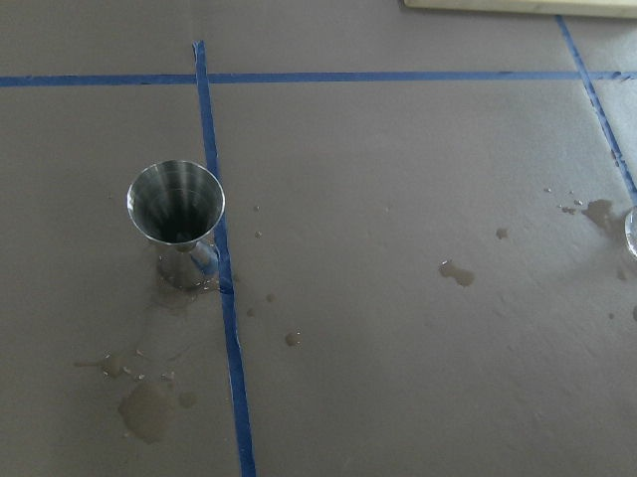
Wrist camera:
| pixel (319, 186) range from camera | 388 mm |
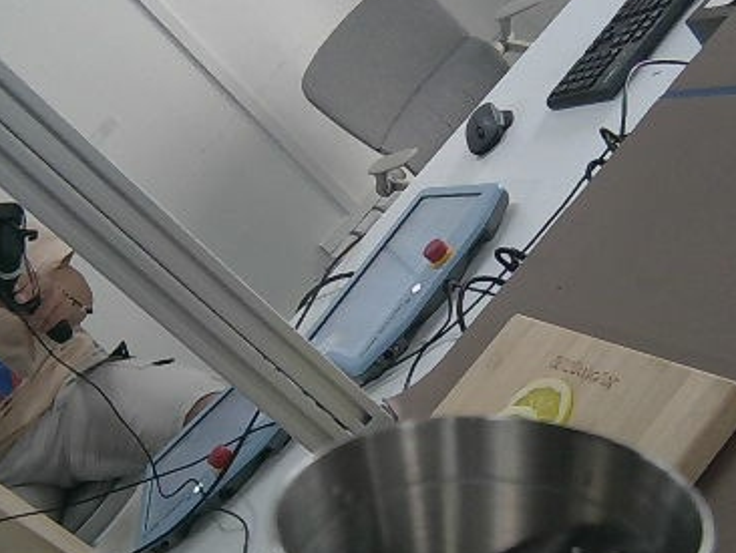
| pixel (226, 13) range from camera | 2619 mm |
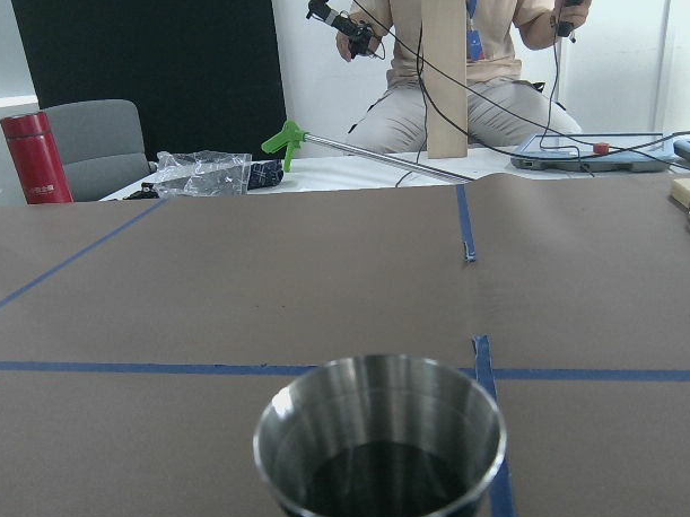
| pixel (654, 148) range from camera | 1028 mm |
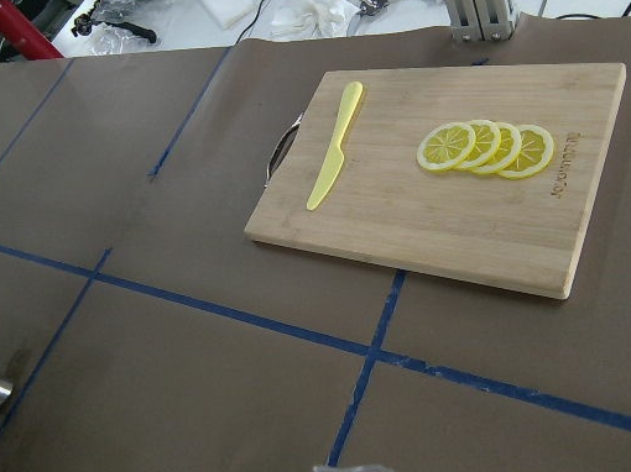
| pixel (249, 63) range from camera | 820 mm |
